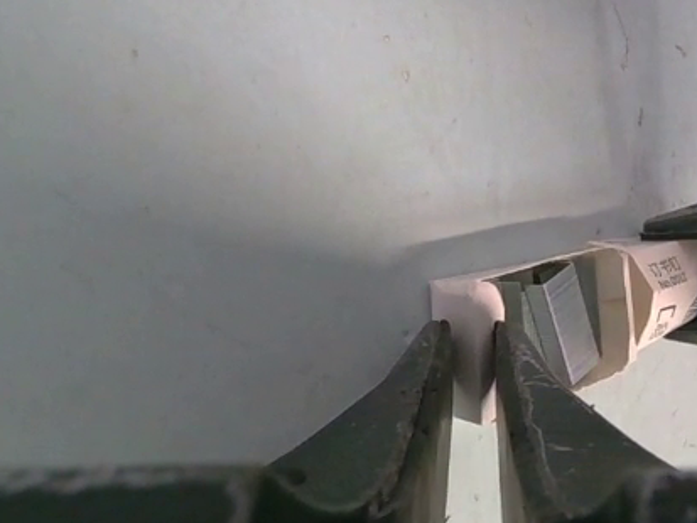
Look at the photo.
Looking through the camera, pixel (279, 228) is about 5.2 inches away.
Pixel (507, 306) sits 6.0 inches from the camera.
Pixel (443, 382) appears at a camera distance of 4.6 inches.
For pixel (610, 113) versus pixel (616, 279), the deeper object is pixel (610, 113).
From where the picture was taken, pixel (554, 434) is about 3.3 inches away.
